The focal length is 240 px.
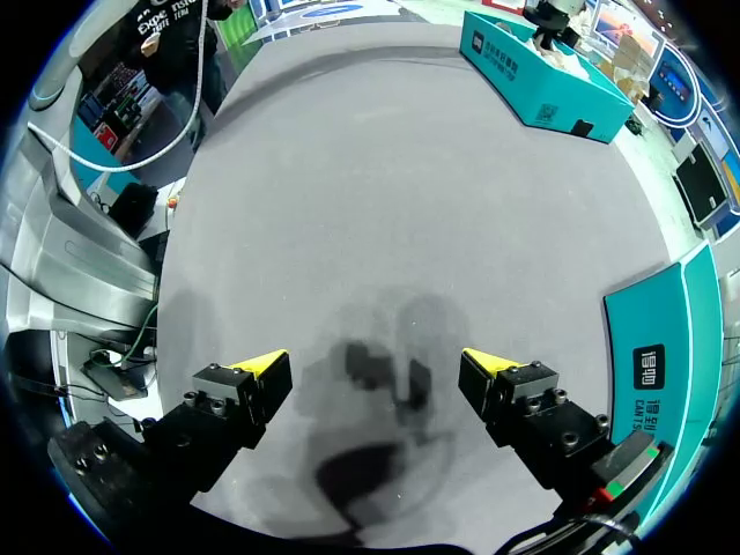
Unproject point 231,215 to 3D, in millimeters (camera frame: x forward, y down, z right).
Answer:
(293, -69, -198)

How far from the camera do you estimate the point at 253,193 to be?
0.30 m

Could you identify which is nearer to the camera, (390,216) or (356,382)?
(356,382)

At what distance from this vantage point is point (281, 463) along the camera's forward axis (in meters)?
0.19

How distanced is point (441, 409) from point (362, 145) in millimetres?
344

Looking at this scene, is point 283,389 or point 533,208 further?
point 533,208

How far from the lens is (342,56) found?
0.45 metres

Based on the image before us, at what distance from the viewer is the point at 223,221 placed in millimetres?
291

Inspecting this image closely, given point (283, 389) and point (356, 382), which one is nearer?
point (283, 389)

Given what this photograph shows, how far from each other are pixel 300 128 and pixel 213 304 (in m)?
0.30

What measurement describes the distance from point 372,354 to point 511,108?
49.2 centimetres

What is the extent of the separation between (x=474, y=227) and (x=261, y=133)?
1.219 ft

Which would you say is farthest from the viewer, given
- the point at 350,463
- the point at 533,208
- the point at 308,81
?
the point at 308,81

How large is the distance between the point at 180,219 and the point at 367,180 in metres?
0.31

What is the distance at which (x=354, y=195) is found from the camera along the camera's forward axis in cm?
28.9

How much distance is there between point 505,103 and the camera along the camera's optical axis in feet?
1.17

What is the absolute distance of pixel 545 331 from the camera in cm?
22.2

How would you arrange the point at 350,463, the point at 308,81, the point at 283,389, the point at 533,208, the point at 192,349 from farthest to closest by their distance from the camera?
the point at 308,81 > the point at 533,208 > the point at 192,349 > the point at 350,463 > the point at 283,389

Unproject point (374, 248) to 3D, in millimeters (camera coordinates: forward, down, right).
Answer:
(265, -19, -1)

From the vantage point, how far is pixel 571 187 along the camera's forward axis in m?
0.28

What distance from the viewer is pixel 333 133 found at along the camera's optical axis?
33.2 centimetres

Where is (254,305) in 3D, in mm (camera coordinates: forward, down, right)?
(250, 45, -135)

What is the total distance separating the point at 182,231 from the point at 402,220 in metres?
0.33
